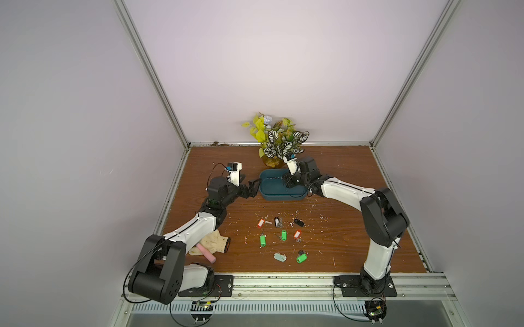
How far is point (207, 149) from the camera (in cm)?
126.3
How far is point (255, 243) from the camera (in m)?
0.860
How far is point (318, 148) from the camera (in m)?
1.230
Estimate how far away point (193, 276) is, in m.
0.579
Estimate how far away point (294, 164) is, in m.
0.852
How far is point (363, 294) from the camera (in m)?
0.731
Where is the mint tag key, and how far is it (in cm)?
(278, 256), 82.0 cm
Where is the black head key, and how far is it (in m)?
(298, 222), 0.913 m
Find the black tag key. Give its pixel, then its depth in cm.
(277, 223), 90.9 cm
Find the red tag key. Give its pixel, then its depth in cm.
(297, 235), 87.3 cm
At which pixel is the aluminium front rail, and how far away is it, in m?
(261, 287), 0.766 m
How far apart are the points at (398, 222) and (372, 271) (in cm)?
22.5
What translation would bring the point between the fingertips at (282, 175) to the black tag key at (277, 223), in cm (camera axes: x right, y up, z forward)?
-2.5, -22.1, -4.0
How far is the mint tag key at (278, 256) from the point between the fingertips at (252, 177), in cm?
34.5
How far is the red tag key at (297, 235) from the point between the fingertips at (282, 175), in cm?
28.0
